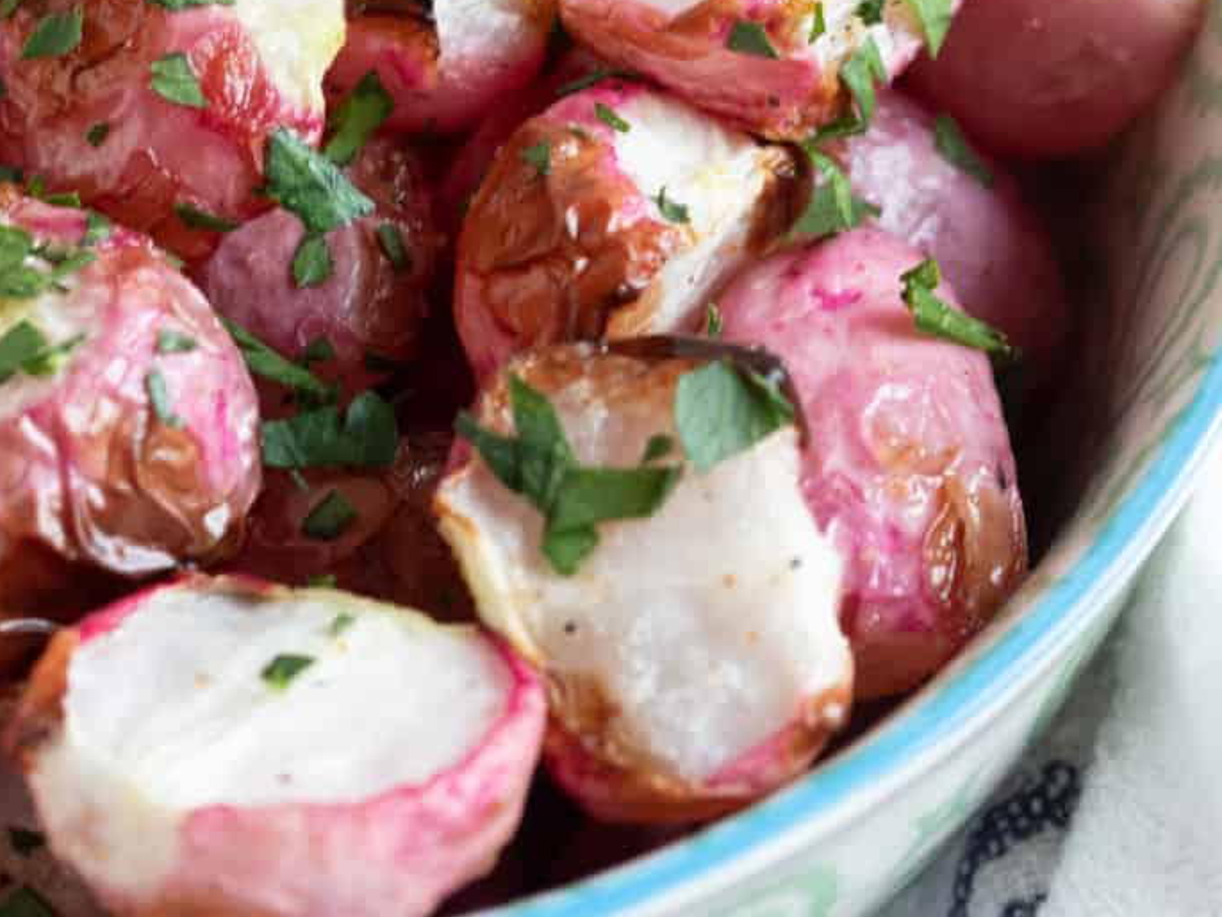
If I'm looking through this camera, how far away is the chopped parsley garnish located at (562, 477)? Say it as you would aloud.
Twenty-nine centimetres
